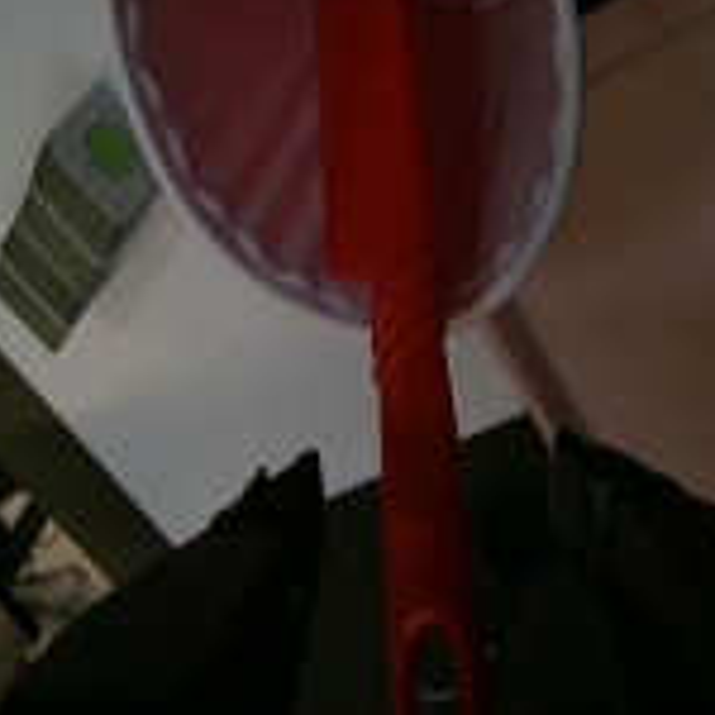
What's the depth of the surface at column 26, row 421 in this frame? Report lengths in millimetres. Depth: 501 millimeters.
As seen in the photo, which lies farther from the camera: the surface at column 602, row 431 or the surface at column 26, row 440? The surface at column 26, row 440.
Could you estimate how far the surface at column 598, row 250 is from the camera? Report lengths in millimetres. Approximately 266 millimeters.
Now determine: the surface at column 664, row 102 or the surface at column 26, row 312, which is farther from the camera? The farther one is the surface at column 26, row 312.
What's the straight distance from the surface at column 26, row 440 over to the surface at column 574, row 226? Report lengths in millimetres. Best guess: 400 millimeters.
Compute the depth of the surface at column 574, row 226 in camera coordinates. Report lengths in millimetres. It's about 265 millimeters away.
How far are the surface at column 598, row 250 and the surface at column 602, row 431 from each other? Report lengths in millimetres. Roughly 69 millimeters in a straight line.
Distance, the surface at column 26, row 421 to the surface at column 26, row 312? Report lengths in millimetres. About 148 millimeters, straight-line.
